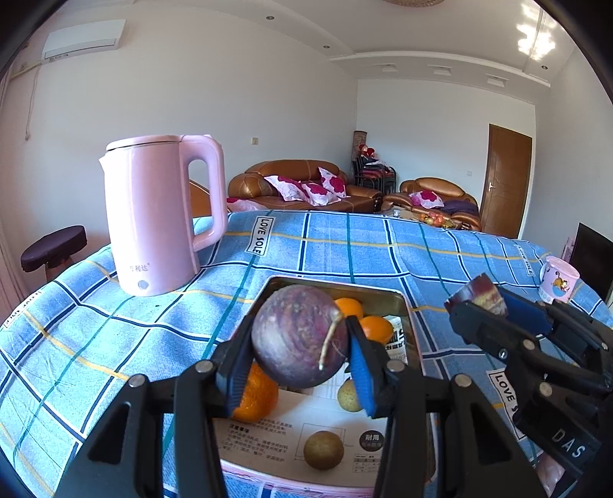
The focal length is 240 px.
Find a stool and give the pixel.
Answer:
(53, 246)

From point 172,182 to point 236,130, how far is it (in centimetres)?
246.6

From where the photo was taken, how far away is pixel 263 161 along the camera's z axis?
2.683 metres

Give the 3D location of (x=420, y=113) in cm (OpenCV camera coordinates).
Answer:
(217.7, -266.2, 317.5)

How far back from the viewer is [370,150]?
3749 millimetres

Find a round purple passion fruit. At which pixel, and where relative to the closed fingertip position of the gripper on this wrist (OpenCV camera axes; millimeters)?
(299,338), offset (0, -5, -42)

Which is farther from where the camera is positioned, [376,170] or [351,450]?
[376,170]

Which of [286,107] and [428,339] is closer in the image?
[428,339]

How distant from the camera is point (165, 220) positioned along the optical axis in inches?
10.65

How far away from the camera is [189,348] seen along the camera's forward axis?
8.00 inches

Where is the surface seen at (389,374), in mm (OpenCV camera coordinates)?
(32, 40, 73)

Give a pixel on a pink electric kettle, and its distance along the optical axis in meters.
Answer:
(157, 215), 0.260 meters

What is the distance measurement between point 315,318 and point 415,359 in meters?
0.127

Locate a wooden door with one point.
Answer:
(505, 179)

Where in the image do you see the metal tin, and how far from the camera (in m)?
[398, 302], 0.233 m

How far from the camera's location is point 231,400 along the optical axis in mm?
69

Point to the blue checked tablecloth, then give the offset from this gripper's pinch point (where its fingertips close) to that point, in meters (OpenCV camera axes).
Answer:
(383, 245), offset (0.150, -0.065, 0.270)

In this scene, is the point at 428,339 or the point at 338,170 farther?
the point at 338,170

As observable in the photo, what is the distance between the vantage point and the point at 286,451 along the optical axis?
123 millimetres

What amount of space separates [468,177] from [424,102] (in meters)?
1.574

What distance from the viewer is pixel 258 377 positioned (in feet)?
0.476

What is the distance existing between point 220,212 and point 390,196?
340.5cm

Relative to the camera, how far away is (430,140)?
326.1 centimetres
